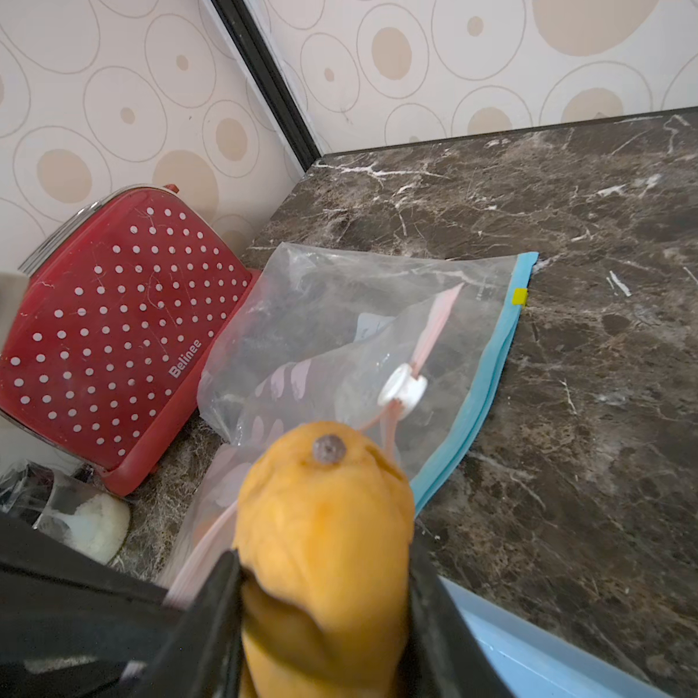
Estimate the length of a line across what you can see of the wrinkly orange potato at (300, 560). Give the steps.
True span: about 3.5 cm
Edge pixels: (241, 560), (408, 560)
Apparent span = 408 - 241 = 167 px
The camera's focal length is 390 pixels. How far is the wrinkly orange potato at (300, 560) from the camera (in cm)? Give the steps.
Depth = focal length * true span / apparent span = 390 * 3.5 / 167 = 8.2 cm
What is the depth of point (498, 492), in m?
0.248
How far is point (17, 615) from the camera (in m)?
0.090
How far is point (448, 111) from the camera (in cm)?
51.4
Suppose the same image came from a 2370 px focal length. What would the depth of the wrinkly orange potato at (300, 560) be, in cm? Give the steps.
Depth = focal length * true span / apparent span = 2370 * 3.5 / 167 = 49.7 cm
